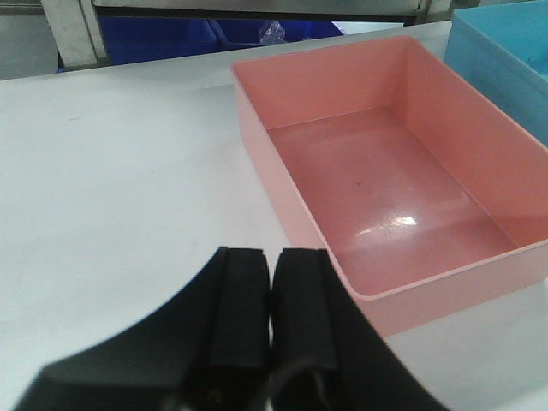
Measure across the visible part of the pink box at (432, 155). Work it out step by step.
Actual span ≈ 23.5 cm
Edges: (276, 212), (518, 125)
Span in the image = sqrt((518 - 276)^2 + (212 - 125)^2) = 257 px
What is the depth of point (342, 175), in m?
0.475
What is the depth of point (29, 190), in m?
0.436
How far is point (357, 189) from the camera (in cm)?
46.0
